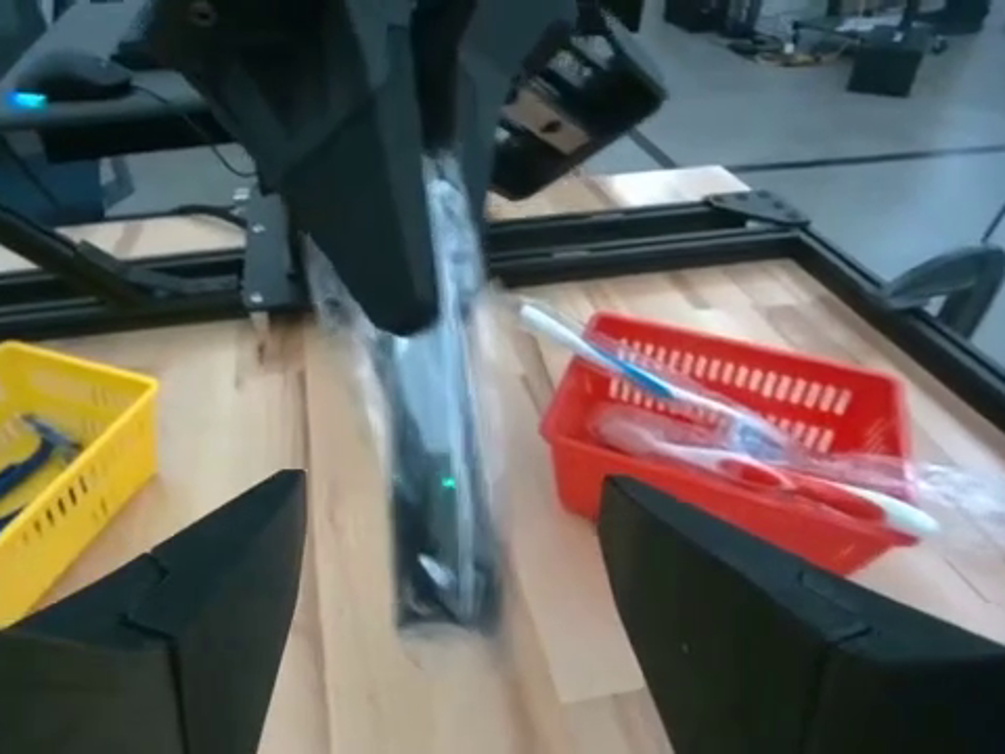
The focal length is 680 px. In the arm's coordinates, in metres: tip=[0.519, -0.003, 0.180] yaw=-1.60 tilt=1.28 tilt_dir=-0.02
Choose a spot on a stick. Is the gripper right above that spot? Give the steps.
Stick: at (440, 482)
Spot straight below the gripper: (468, 496)
Error right in the image ~ -0.005 m
Error up in the image ~ -0.004 m
Image right, in the arm's axes = (cos(yaw), sin(yaw)) = (cos(-1.60), sin(-1.60)) = (-0.029, -1.000)
Image up, in the arm's axes = (-sin(yaw), cos(yaw)) = (1.000, -0.029)
Move = error right * image right + error up * image up = -0.005 * (-0.029, -1.000) + (-0.004) * (1.000, -0.029) = (-0.004, 0.005) m
Target = tip + move = (0.519, -0.003) + (-0.004, 0.005) = (0.515, 0.002) m
Distance to move = sqrt((-0.004)**2 + 0.005**2) = 0.006 m
Lined up (within 0.02 m)? 0.006 < 0.02, so yes
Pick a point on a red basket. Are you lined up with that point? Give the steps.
Red basket: at (723, 407)
Spot straight below the gripper: (468, 496)
Error right in the image ~ 0.147 m
Error up in the image ~ 0.191 m
Image right, in the arm's axes = (cos(yaw), sin(yaw)) = (cos(-1.60), sin(-1.60)) = (-0.029, -1.000)
Image up, in the arm's axes = (-sin(yaw), cos(yaw)) = (1.000, -0.029)
Move = error right * image right + error up * image up = 0.147 * (-0.029, -1.000) + 0.191 * (1.000, -0.029) = (0.187, -0.153) m
Target = tip + move = (0.519, -0.003) + (0.187, -0.153) = (0.706, -0.156) m
Distance to move = sqrt(0.187**2 + (-0.153)**2) = 0.242 m
Lined up (within 0.02 m)? 0.242 >= 0.02, so no
